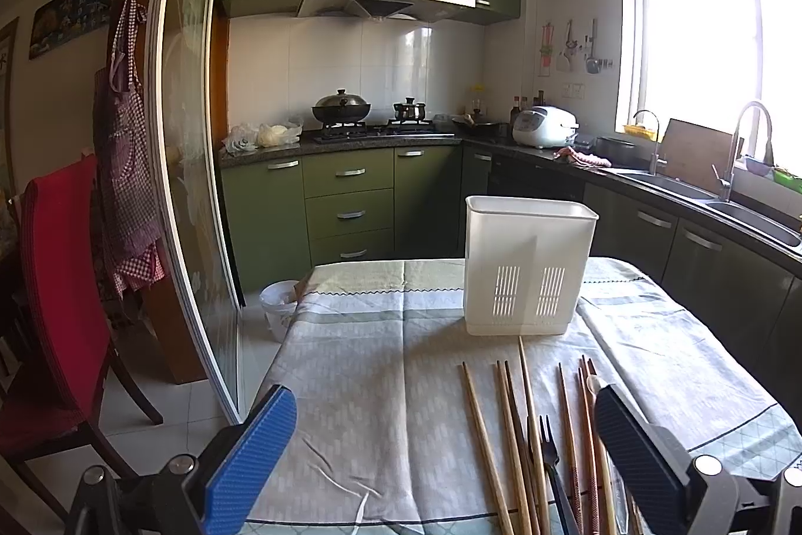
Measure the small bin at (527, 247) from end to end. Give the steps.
Real size ≈ 16.5 cm
Endpoints: (529, 334), (532, 198)
Apparent size = √((532 - 529)² + (334 - 198)²) = 136 px
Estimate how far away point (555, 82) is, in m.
1.822
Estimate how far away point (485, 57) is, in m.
2.203
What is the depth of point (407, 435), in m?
0.304
